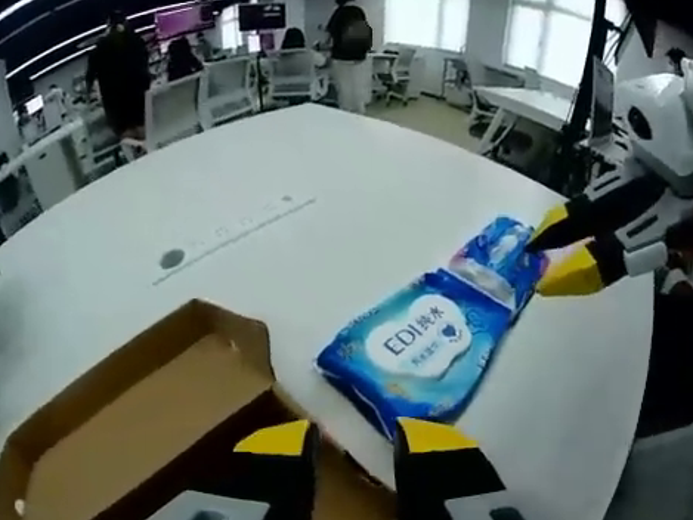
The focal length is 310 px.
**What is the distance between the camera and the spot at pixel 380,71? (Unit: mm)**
I'd estimate 3891 millimetres.

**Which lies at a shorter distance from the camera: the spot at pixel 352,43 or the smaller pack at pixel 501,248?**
Closer: the smaller pack at pixel 501,248

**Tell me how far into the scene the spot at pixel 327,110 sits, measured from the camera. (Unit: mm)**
About 972 millimetres from the camera.

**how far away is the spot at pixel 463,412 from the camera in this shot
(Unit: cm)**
It's about 24.3 centimetres away.

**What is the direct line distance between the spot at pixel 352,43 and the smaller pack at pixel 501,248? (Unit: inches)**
The distance is about 137.1 inches.

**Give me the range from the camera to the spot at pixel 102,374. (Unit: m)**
About 0.216 metres from the camera.

